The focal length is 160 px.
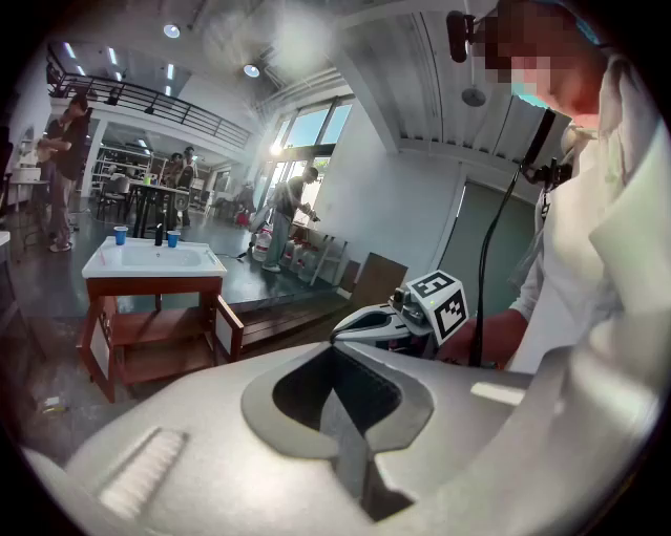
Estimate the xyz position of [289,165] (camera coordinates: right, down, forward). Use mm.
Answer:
(-1258, -2820, 3780)

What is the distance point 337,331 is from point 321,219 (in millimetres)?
2788

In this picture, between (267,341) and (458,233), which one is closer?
(267,341)

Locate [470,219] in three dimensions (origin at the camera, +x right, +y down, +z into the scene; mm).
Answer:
(1858, -653, 1739)

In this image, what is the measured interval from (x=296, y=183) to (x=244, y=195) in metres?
3.37

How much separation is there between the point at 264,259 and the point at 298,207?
3.232 ft

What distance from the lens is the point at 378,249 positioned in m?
2.32

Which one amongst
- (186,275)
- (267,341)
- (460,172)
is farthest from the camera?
(460,172)

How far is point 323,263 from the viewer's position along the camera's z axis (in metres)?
2.46

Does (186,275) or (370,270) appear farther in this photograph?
(370,270)

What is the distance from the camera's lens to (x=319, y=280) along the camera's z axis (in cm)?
250.3

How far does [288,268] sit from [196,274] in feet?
6.62

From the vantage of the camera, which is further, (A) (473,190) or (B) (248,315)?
(A) (473,190)

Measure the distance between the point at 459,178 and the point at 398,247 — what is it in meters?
1.34

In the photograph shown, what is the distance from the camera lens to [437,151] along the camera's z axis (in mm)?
1746

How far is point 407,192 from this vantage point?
208.5cm

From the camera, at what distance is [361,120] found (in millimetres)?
2378

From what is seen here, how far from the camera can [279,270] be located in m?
2.24

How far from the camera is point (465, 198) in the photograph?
175.6 centimetres

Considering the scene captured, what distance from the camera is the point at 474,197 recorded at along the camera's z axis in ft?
5.56

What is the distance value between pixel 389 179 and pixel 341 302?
2017 mm

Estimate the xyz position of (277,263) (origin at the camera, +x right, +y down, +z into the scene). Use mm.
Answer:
(-849, -61, 2249)

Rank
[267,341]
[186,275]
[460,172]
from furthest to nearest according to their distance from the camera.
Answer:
[460,172]
[267,341]
[186,275]
